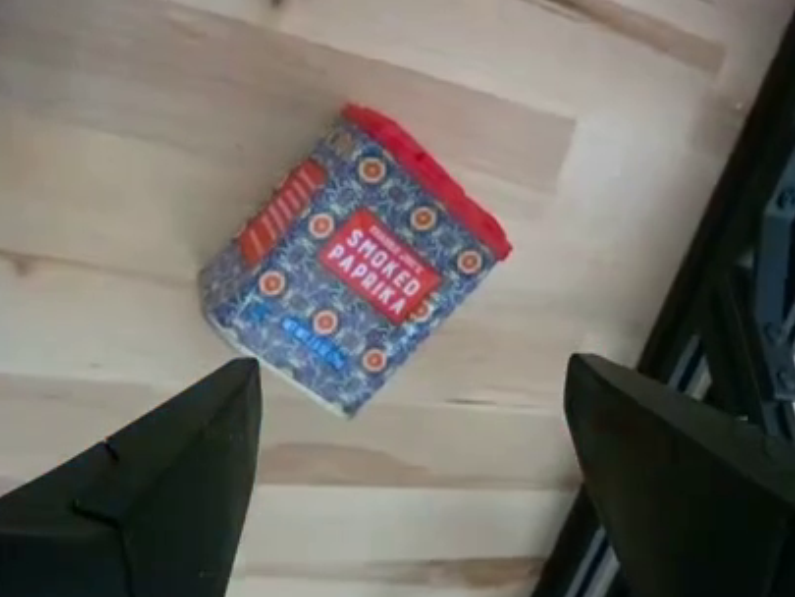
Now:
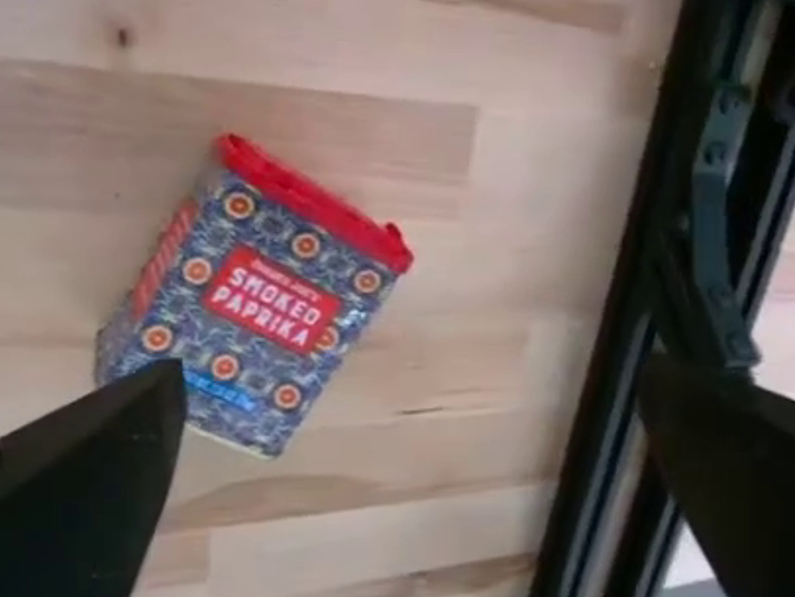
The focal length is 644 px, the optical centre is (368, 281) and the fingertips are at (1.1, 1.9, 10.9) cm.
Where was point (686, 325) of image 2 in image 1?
[737, 353]
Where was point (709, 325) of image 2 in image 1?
[762, 356]
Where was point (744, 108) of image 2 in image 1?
out of view
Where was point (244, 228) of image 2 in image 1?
[371, 193]
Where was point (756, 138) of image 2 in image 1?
out of view
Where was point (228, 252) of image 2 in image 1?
[351, 213]
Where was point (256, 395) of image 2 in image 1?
[347, 354]
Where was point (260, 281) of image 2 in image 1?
[373, 245]
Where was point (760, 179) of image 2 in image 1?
out of view
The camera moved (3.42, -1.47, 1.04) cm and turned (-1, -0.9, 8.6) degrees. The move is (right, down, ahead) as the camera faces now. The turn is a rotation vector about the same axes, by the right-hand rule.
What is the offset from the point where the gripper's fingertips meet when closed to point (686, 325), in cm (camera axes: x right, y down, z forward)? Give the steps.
Match in image 1: (737, 353)
Lens distortion: small
With the camera's turn undone = (737, 353) rotated by (1, 0.9, -8.6) degrees = (756, 285)
Shift in x = 756 - 686 = 70 px
Pixels from centre = 756 - 368 = 388 px
Depth = (focal length × move right - pixels from centre × move ahead) / shift = (644 × 3.42 - 388 × 1.04) / 70 = (2202.48 - 403.52) / 70 = 1798.96 / 70 = 25.7 cm
Right of the camera = (x - centre x) × depth / focal length = (686 - 368) × 25.7 / 644 = 12.7 cm
Down from the camera = (y - centre y) × depth / focal length = (325 - 281) × 25.7 / 644 = 1.8 cm
From the fingertips = (right, down, depth) - fingertips = (12.7, 1.8, 25.7) - (1.1, 1.9, 10.9) = (11.6, -0.1, 14.8) cm
Between the fingers? no
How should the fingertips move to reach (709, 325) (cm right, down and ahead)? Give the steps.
Match in image 1: (762, 356)
Lens distortion: small
With the camera's turn undone = (762, 356) rotated by (1, 0.9, -8.6) degrees = (782, 284)
Shift in x = 782 - 709 = 73 px
Pixels from centre = 782 - 368 = 414 px
Depth = (focal length × move right - pixels from centre × move ahead) / shift = (644 × 3.42 - 414 × 1.04) / 73 = (2202.48 - 430.56) / 73 = 1771.92 / 73 = 24.3 cm
Right of the camera = (x - centre x) × depth / focal length = (709 - 368) × 24.3 / 644 = 12.9 cm
Down from the camera = (y - centre y) × depth / focal length = (325 - 281) × 24.3 / 644 = 1.7 cm
From the fingertips = (right, down, depth) - fingertips = (12.9, 1.7, 24.3) - (1.1, 1.9, 10.9) = (11.8, -0.2, 13.4) cm
Between the fingers? no
